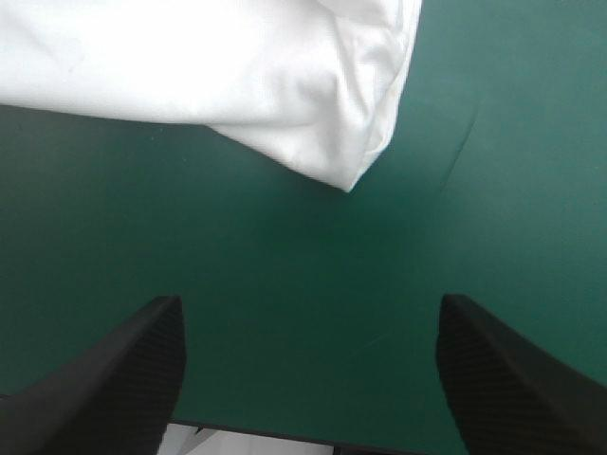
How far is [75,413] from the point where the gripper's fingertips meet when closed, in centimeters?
6.3

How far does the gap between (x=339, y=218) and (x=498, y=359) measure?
4.14 inches

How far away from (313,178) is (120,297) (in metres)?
0.100

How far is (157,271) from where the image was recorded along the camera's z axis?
0.201 m

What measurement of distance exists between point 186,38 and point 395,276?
12.1cm

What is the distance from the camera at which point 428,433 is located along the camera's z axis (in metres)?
0.206

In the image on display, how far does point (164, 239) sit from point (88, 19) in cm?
8.7

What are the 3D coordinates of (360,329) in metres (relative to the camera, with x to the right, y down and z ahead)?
(0.025, 0.052, 0.198)

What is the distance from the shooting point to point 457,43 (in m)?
0.169

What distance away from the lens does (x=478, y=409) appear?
9.8 cm

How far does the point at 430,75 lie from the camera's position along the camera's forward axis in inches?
6.78

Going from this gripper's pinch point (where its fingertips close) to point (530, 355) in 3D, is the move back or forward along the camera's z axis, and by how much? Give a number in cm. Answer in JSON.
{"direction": "back", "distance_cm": 3.5}

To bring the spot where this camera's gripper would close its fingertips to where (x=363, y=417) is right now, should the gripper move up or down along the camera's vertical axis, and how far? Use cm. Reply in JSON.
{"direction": "down", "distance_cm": 6.1}

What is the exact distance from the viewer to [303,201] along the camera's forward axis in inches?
7.40

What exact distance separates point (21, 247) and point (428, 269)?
0.567ft

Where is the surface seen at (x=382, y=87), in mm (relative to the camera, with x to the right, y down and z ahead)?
(28, -42, 166)

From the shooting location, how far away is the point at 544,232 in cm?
18.3

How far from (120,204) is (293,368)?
0.102 m

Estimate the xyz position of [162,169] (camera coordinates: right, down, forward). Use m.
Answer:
(-0.057, -0.015, 0.190)

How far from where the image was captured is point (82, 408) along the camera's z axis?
0.072 meters

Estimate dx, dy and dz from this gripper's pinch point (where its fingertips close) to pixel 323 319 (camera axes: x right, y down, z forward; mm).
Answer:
(8, 16, 77)

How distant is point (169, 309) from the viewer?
110 millimetres

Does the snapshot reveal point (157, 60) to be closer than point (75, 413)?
No

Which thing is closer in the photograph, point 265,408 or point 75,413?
point 75,413
